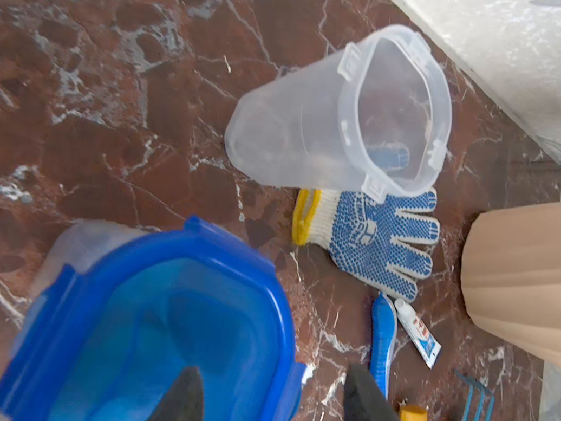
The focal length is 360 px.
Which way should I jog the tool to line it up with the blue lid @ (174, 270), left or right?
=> Left, I think.
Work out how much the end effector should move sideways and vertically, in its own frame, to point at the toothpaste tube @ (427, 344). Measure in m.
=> You'd move 0.180 metres to the right and 0.262 metres down.
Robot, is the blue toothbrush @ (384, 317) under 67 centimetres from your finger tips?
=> yes
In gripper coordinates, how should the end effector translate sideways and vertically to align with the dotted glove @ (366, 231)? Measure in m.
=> The in-plane displacement from the gripper axis to the dotted glove @ (366, 231) amounts to 0.094 metres to the right and 0.119 metres down.
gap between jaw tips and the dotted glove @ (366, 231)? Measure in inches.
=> approx 11.1 inches
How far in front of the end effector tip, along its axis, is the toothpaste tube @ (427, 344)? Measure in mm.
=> Close to 230 millimetres.
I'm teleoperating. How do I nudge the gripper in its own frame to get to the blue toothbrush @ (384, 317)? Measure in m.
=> Using the gripper's own axes, the move from the fingertips to the blue toothbrush @ (384, 317) is 0.115 metres to the right, 0.197 metres down and 0.207 metres forward.
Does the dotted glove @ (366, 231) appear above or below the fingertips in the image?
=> The dotted glove @ (366, 231) appears above the fingertips in the image.
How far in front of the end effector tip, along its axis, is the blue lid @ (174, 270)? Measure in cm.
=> The blue lid @ (174, 270): 2.5 centimetres.
